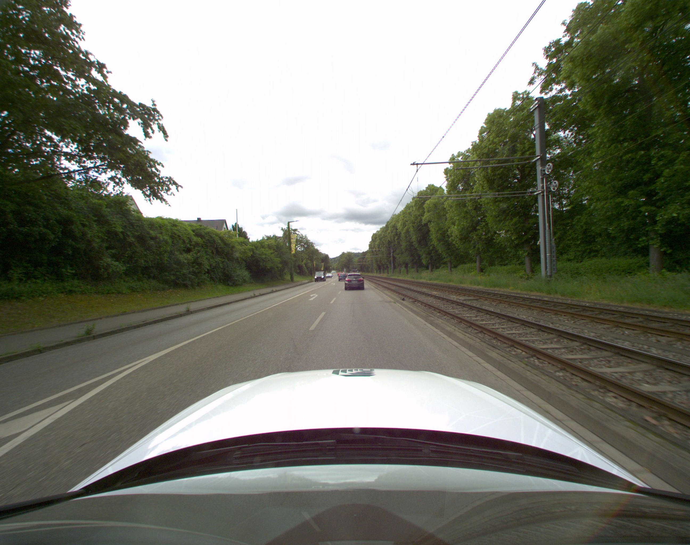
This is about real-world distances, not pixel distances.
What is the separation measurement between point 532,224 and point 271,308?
1854 centimetres

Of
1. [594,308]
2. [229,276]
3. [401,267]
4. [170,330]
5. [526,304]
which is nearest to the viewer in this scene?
[170,330]

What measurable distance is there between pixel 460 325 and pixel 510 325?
145 centimetres

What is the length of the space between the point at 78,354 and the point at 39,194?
1035 cm

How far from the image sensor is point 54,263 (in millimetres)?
12124

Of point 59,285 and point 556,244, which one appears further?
point 556,244

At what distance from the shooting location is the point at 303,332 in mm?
6662

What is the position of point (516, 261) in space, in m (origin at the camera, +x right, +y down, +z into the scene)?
(14.73, -0.80, 22.87)

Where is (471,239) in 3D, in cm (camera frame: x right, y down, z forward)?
(1248, -318, 2652)

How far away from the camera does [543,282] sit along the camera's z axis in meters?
14.5

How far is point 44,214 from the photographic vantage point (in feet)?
36.9

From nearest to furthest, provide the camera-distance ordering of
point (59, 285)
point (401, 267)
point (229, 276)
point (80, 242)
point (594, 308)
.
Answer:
1. point (594, 308)
2. point (59, 285)
3. point (80, 242)
4. point (229, 276)
5. point (401, 267)

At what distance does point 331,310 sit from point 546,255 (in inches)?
534

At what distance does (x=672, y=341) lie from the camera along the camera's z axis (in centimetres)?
536

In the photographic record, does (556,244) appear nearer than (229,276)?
Yes

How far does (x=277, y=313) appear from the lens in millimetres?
10022

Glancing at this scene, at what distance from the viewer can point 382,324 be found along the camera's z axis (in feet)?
24.5

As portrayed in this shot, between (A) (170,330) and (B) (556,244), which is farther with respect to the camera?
(B) (556,244)

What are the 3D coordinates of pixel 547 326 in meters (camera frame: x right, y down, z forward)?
(5.00, 1.39, 6.53)

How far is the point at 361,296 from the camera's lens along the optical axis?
54.4ft

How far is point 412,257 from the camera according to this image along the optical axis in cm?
4952

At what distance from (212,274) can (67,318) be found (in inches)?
547

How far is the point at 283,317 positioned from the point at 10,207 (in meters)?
11.5
